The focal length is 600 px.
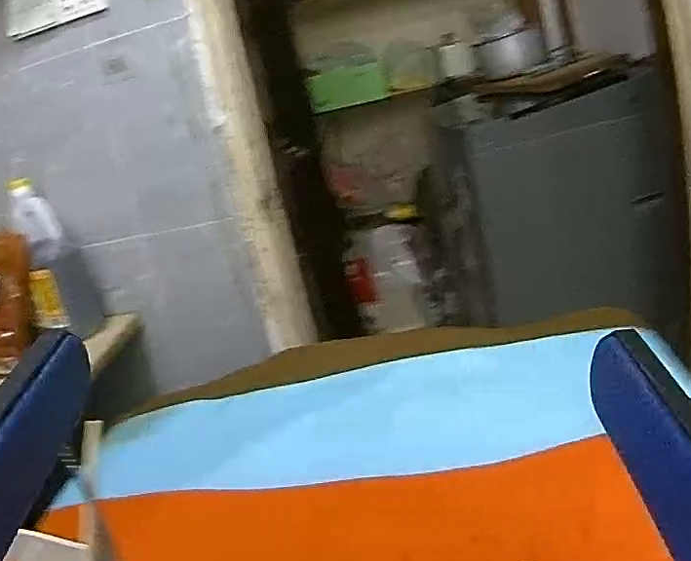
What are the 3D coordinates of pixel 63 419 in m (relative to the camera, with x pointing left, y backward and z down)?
(0.051, -0.100, 0.027)

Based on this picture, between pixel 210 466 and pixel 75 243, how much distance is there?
54.6 cm

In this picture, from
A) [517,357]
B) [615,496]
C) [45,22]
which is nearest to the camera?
[615,496]

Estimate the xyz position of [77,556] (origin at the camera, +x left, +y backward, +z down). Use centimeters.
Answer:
(12.8, -25.4, 14.3)

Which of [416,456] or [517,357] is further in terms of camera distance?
[517,357]

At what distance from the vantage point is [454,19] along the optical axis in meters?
1.985

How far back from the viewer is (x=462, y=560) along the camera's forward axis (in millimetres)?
351

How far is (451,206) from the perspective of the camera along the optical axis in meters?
1.477

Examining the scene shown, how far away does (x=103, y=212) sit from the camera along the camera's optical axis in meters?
0.863

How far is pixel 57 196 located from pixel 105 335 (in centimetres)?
23.1

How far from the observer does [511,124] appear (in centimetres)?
114.0

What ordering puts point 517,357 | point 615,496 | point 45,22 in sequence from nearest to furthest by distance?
point 615,496
point 517,357
point 45,22

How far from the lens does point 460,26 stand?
1992 millimetres

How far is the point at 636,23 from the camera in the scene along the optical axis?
1.211 meters

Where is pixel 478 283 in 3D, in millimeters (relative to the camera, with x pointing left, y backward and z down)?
(-324, -1452, 14)

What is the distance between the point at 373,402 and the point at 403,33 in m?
1.786

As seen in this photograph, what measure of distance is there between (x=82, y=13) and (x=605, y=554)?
886 millimetres

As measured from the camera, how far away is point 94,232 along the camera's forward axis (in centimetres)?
87.5

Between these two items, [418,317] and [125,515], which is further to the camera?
[418,317]

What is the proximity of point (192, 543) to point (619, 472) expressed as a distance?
307mm

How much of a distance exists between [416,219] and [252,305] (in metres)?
1.115

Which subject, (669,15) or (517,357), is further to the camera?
(669,15)

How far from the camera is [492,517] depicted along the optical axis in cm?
37.9
